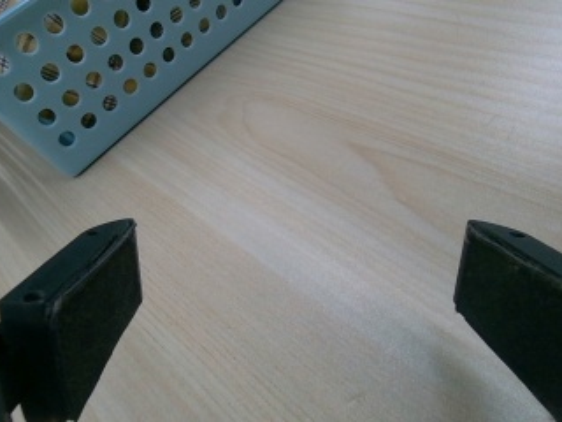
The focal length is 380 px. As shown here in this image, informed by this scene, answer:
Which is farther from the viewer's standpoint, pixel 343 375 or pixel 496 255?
pixel 343 375

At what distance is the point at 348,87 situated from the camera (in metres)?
0.20

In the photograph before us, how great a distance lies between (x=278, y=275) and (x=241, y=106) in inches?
4.22

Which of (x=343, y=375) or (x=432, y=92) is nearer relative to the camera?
(x=343, y=375)

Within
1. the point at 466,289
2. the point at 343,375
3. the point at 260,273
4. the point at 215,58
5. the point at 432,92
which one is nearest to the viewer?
the point at 466,289

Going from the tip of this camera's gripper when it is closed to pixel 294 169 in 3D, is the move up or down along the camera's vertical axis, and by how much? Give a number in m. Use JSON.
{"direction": "up", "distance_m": 0.026}

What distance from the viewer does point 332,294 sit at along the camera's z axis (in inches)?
5.57

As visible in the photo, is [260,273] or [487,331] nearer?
[487,331]

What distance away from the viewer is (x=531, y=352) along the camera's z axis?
2.97 inches

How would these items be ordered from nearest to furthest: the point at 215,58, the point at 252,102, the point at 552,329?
the point at 552,329, the point at 252,102, the point at 215,58

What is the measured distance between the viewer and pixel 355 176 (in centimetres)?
16.9

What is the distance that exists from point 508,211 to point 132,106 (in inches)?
7.61

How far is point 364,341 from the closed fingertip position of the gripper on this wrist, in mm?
48

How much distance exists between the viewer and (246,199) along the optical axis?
0.576 ft

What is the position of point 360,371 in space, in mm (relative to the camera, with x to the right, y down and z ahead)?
(26, 52, 125)

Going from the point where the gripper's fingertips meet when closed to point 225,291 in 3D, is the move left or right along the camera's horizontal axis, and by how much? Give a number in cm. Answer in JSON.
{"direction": "left", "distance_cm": 2.5}

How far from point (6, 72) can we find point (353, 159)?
0.521 ft

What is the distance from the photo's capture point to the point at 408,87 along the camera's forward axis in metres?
0.19

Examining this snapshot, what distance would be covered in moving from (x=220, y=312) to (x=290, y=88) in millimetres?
129

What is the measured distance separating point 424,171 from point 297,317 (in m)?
0.08

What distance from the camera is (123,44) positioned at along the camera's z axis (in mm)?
195

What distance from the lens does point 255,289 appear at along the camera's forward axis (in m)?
0.15

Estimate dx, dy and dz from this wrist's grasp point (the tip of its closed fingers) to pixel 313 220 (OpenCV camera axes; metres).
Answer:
(0.011, -0.002, 0.048)

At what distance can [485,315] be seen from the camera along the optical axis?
0.285ft

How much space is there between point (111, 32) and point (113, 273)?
0.521 ft

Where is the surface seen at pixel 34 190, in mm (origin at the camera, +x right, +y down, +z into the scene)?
(-144, -12, 215)

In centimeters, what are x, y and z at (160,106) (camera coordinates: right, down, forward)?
(-7.5, -6.5, 23.2)
